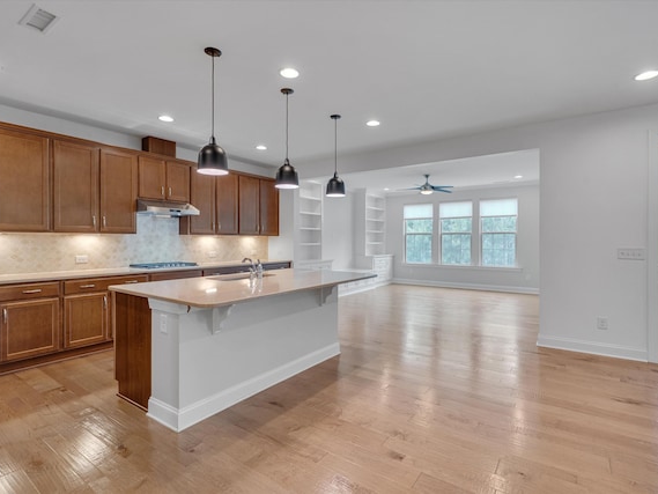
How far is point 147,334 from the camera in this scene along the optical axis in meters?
2.71

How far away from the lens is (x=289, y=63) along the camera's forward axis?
9.30 feet

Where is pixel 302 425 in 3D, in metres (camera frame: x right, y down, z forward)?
(-0.19, 1.27, 2.51)

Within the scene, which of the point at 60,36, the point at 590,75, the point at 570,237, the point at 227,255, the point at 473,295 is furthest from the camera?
the point at 473,295

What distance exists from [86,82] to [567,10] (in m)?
3.84

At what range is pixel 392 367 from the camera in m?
3.62

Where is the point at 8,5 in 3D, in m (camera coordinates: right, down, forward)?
(-1.96, -1.48, 2.17)

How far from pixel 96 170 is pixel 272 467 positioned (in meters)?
4.02

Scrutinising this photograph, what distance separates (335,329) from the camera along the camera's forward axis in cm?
408

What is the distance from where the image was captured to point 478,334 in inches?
190

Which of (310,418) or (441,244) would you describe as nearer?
(310,418)

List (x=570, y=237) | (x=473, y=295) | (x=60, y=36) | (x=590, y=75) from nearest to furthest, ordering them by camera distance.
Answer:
1. (x=60, y=36)
2. (x=590, y=75)
3. (x=570, y=237)
4. (x=473, y=295)

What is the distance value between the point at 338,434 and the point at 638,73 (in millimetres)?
3852

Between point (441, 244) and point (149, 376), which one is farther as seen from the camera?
point (441, 244)

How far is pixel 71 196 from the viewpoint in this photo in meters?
4.09

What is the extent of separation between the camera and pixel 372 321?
570 cm

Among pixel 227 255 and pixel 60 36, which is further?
pixel 227 255

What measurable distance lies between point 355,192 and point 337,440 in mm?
8260

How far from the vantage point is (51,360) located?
381 centimetres

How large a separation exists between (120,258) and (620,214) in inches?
245

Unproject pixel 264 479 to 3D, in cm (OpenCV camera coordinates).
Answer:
(-36, 129, 195)

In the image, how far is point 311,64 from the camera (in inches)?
112

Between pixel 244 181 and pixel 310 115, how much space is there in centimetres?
253
